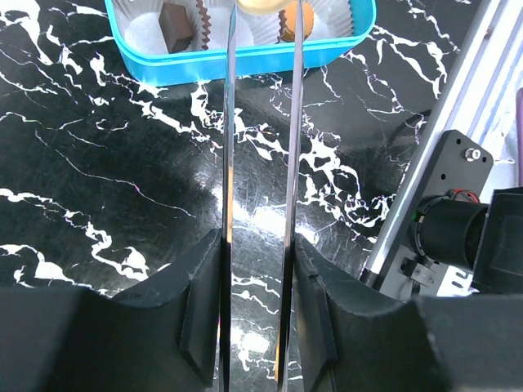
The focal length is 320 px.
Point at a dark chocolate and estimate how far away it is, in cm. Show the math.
Position in the image: (173, 28)
Edge pixels: (162, 30), (190, 22)
Apparent size = √((190 − 162)² + (30 − 22)²) = 29 px
Real size ≈ 2.2 cm
Depth = focal length × real size / apparent size = 320 × 2.2 / 29 = 24.3 cm
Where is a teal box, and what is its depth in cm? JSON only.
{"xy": [245, 59], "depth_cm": 22.4}
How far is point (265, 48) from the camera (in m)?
0.215
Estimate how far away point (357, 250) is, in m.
0.312
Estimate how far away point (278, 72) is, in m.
0.276
